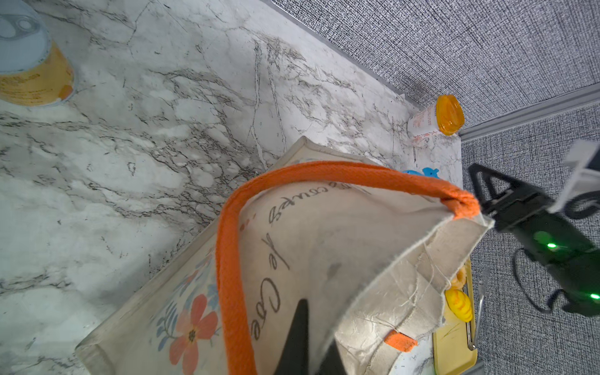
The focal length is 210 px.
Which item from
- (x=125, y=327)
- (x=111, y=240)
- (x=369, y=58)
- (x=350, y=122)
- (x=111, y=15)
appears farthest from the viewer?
(x=369, y=58)

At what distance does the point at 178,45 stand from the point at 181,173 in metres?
0.178

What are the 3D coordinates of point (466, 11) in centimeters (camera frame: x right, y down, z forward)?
(31.4, -33.3, 41.4)

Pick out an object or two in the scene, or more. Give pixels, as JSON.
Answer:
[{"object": "orange handle", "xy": [227, 260]}]

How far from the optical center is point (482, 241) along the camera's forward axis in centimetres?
70.9

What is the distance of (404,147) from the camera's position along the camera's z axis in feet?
1.880

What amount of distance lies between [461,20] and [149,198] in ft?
2.096

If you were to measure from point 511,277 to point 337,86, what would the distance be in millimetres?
741

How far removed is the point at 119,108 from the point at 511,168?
3.233 ft

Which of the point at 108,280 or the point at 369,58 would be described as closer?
the point at 108,280

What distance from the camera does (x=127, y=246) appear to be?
252 millimetres

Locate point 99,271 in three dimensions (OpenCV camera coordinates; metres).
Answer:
(-0.235, 0.085, 0.237)

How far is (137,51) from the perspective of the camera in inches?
11.01

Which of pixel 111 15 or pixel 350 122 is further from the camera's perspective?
pixel 350 122

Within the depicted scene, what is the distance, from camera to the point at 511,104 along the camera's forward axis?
2.122 ft

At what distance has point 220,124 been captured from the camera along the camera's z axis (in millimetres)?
325

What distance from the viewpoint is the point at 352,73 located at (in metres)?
0.499

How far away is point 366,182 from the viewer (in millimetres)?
121
